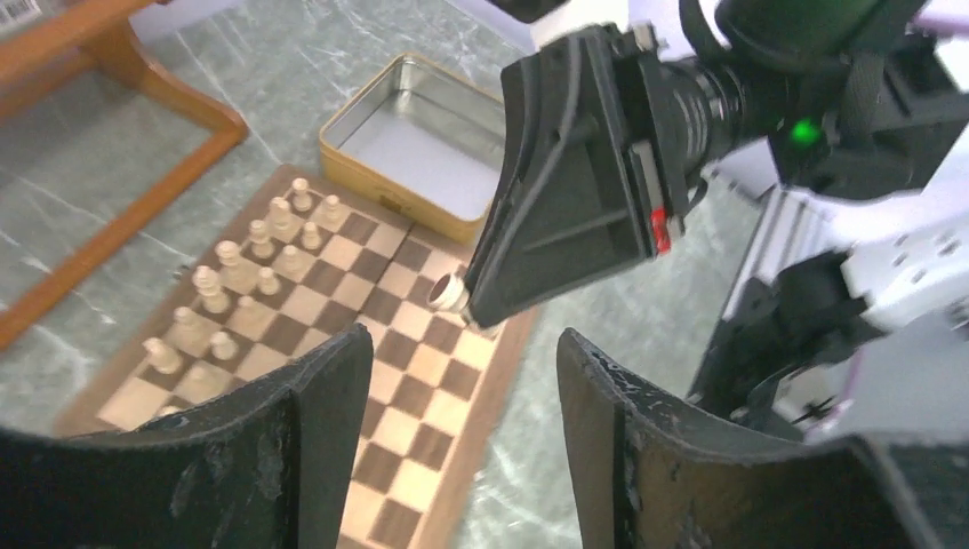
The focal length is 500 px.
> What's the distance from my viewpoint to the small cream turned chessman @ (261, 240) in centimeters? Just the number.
41.5
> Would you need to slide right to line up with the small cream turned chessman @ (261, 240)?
No.
